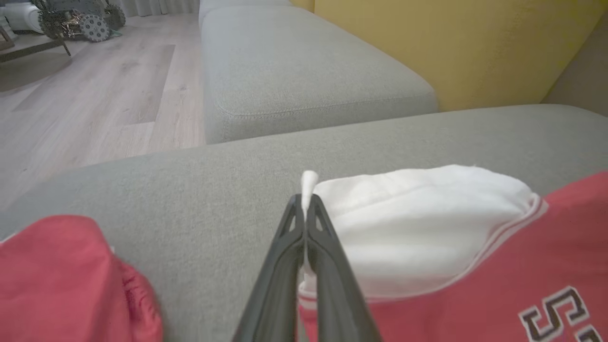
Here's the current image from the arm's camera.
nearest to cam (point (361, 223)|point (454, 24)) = point (361, 223)
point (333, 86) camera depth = 50 cm
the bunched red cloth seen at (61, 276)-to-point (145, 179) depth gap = 12 cm
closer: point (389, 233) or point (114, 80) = point (389, 233)
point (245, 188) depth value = 24 cm
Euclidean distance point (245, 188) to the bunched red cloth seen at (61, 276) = 15 cm
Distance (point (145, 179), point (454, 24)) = 72 cm
